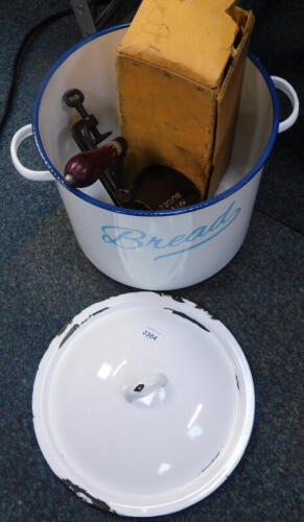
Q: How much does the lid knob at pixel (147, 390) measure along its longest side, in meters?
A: 0.062 m.
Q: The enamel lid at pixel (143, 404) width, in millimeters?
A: roughly 310 mm
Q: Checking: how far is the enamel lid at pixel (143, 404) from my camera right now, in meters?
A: About 1.187 m.
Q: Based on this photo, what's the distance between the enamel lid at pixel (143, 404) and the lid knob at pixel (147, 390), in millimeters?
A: About 22 mm, straight-line.
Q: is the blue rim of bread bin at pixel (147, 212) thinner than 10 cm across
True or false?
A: False
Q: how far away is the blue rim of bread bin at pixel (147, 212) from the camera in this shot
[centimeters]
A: Looks like 104.8 cm.
